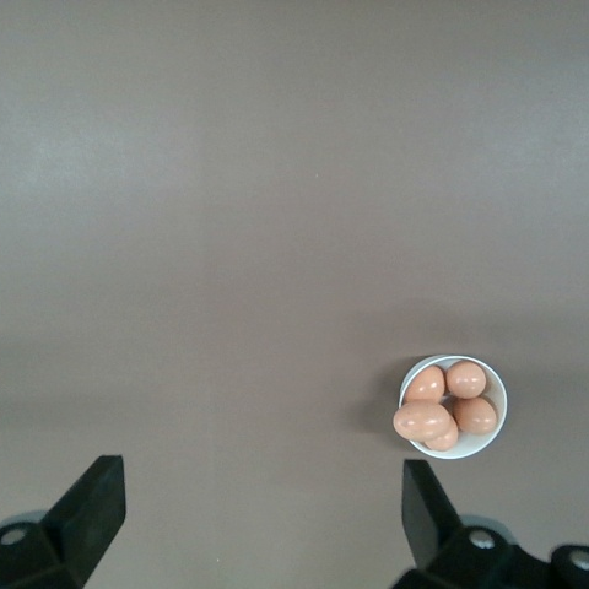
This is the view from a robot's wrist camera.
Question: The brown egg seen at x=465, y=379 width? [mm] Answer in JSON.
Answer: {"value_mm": 41}

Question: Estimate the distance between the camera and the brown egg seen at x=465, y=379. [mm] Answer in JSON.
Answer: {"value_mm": 508}

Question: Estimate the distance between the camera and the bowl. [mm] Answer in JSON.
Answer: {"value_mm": 527}

